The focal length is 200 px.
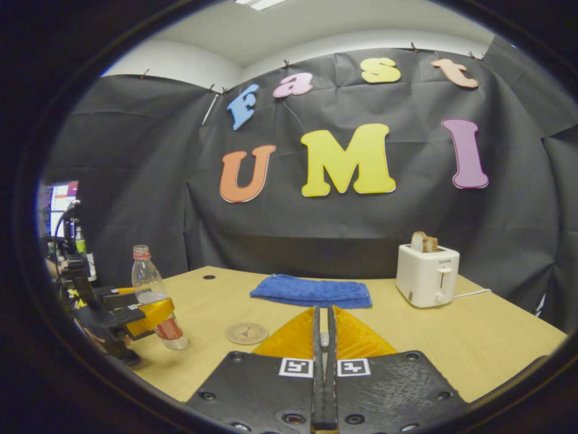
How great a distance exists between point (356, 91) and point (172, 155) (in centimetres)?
110.6

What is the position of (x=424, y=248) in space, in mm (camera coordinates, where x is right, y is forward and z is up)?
(358, 422, -95)

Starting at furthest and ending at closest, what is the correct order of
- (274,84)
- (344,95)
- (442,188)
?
1. (274,84)
2. (344,95)
3. (442,188)

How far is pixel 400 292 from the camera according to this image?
0.478 meters

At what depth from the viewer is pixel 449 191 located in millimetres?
466

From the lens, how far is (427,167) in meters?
0.510

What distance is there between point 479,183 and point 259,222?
86.1cm

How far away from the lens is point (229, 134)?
1053 millimetres

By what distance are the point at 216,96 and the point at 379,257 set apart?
175.8cm

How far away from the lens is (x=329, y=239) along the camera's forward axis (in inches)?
26.57

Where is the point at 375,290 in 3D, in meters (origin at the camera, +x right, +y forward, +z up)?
(0.265, 0.533, -0.266)

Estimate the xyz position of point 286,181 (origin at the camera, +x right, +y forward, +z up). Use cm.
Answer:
(-1.2, 79.4, 16.7)

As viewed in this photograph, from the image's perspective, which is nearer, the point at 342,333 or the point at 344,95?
the point at 342,333

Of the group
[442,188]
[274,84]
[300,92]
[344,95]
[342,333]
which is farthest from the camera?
[274,84]

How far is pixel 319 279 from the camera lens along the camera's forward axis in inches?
27.74

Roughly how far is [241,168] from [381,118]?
0.692 metres

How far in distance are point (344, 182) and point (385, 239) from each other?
268 millimetres

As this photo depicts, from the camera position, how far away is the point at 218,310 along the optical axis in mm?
463

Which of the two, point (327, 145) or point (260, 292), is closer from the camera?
point (260, 292)

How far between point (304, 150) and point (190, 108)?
3.644 feet

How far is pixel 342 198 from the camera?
67.0cm

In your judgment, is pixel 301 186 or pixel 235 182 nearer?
pixel 301 186

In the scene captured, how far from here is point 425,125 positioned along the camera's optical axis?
1.694 feet
